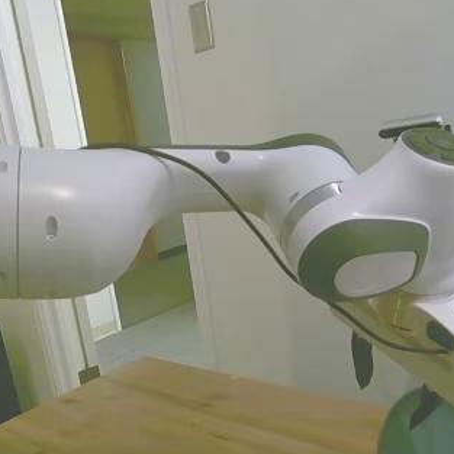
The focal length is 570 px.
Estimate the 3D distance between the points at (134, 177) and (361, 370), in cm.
40.5
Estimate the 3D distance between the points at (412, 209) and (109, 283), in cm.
24.3
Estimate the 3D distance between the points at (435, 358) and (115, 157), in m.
0.362
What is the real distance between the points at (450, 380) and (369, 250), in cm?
19.9
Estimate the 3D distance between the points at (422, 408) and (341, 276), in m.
0.251
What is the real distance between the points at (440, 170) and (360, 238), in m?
0.080
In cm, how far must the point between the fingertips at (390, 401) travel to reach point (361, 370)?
5.1
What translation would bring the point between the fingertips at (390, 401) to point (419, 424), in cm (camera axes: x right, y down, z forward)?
1.9, 1.7, -4.8
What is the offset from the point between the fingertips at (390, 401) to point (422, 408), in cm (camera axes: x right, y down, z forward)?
1.6, -0.4, -6.5
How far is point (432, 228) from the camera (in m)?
0.468
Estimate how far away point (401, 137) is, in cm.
46.8
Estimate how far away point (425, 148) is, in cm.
44.8
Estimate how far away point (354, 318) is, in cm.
64.5
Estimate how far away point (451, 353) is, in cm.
52.9
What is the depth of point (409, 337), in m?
0.586
